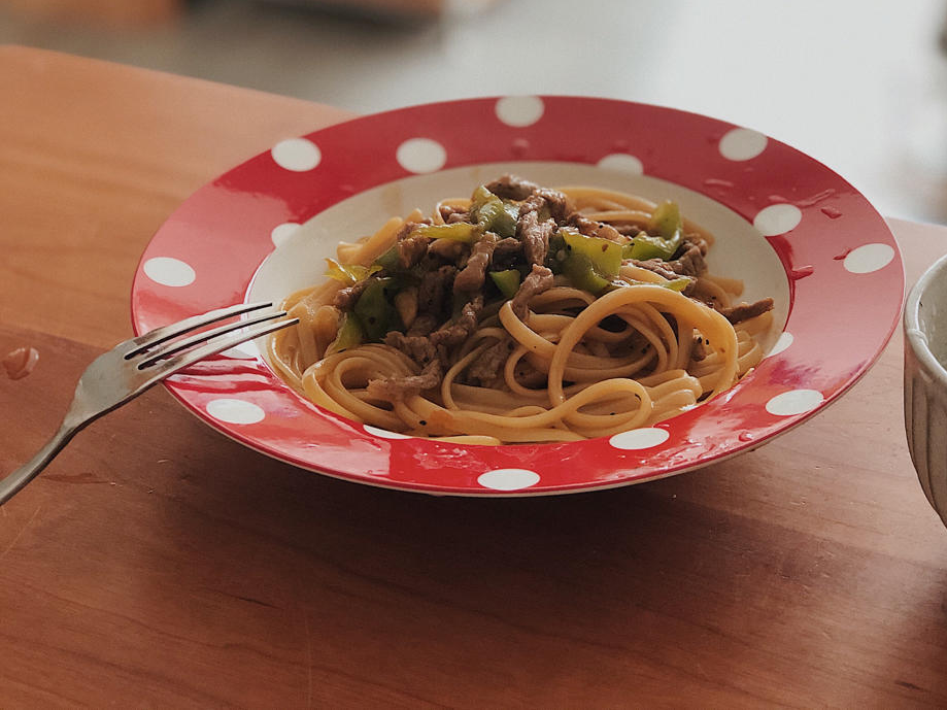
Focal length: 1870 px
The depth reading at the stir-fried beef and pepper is 22.0 inches.
